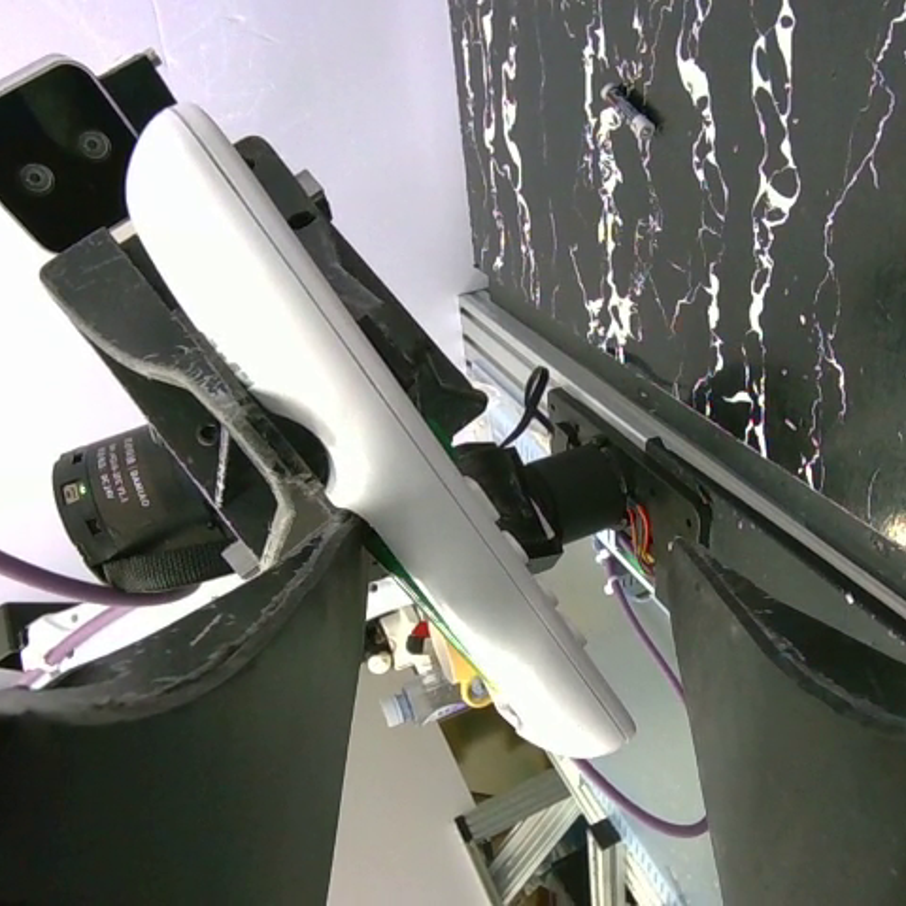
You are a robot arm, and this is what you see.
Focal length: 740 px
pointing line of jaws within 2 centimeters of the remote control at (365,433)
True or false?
false
